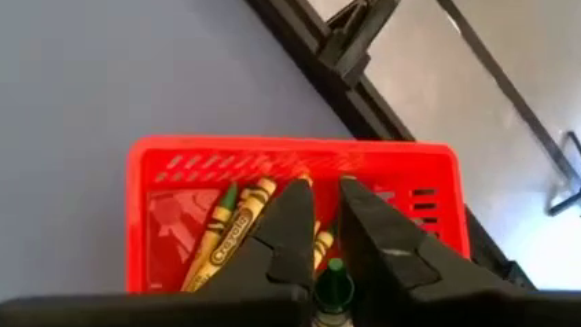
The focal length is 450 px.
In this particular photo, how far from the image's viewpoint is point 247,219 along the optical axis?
181mm

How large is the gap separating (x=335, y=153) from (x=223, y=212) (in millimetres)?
52

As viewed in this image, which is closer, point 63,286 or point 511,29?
point 63,286

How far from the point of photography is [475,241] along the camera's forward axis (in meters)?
0.275

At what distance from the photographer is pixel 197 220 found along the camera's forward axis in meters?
0.187

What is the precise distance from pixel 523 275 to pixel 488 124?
1.455m

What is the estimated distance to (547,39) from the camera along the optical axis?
186.9 cm

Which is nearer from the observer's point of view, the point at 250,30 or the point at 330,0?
the point at 250,30

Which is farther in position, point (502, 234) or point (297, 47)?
point (502, 234)

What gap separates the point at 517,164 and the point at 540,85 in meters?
0.389

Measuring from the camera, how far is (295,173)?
19.8 cm

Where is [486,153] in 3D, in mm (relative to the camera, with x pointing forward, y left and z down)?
(1577, -688, -38)

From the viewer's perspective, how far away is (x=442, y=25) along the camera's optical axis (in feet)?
5.132

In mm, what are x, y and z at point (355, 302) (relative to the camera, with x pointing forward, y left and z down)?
(90, -13, 27)

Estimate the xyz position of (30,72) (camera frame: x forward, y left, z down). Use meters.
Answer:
(0.184, 0.111, -0.039)

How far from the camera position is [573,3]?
6.623 feet

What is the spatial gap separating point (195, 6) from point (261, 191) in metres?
0.106

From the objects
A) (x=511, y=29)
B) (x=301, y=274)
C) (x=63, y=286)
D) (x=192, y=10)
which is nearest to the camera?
(x=301, y=274)

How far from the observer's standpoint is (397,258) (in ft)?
0.225

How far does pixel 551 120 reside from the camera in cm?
179.0

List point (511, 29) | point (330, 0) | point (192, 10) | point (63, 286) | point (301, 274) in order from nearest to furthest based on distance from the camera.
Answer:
point (301, 274), point (63, 286), point (192, 10), point (330, 0), point (511, 29)

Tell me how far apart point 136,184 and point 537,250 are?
1.779 meters

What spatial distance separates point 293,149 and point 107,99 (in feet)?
0.294
